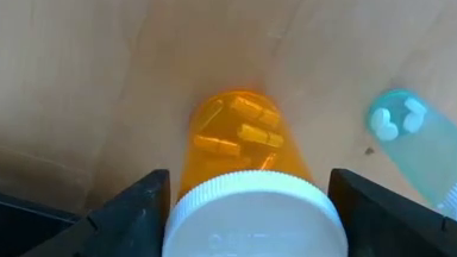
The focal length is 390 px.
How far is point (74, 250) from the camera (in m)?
0.06
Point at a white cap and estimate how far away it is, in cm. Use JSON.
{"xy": [254, 255], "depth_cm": 8.7}
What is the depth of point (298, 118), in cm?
14.8
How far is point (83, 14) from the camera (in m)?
0.12
